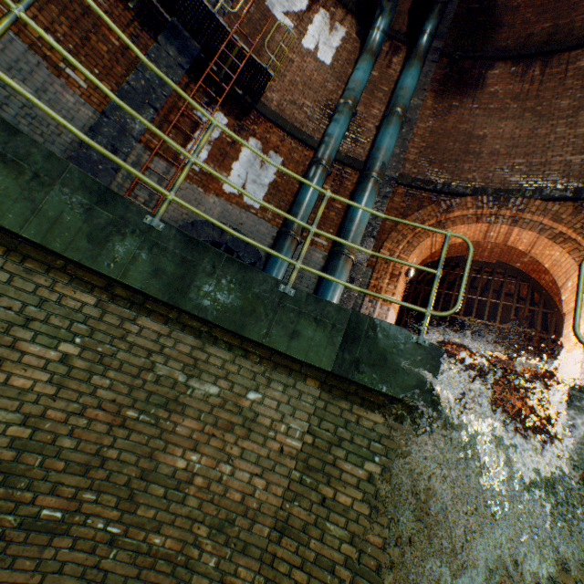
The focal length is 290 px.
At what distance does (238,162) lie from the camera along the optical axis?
6.88 m

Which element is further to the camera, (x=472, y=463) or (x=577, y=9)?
(x=577, y=9)

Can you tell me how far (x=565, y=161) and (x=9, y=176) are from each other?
379 inches

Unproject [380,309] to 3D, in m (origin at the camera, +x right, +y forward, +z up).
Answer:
(2.00, 6.64, -0.40)

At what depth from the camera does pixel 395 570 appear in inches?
102

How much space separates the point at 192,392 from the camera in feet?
9.82

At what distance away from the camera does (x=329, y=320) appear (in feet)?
10.1

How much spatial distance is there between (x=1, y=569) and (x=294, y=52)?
10566mm

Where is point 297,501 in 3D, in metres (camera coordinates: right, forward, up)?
(0.06, 2.88, -2.07)

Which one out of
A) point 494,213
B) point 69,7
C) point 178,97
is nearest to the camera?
point 69,7

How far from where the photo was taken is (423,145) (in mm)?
7969

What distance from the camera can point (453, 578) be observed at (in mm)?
2471

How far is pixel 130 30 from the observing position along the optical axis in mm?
5562

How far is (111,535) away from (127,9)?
8163 millimetres

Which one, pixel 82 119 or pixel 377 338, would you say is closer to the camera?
pixel 377 338

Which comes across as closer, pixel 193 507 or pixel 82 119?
pixel 193 507

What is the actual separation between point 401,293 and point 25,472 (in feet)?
23.3

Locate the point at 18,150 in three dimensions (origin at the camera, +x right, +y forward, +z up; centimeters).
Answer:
(-201, 215, 105)

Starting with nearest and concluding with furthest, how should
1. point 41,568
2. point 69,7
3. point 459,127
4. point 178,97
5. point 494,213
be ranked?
point 41,568
point 69,7
point 178,97
point 494,213
point 459,127

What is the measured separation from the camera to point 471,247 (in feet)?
10.2

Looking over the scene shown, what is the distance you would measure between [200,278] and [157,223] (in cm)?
64

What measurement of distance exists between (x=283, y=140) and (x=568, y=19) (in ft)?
28.9

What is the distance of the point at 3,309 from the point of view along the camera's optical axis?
2373mm
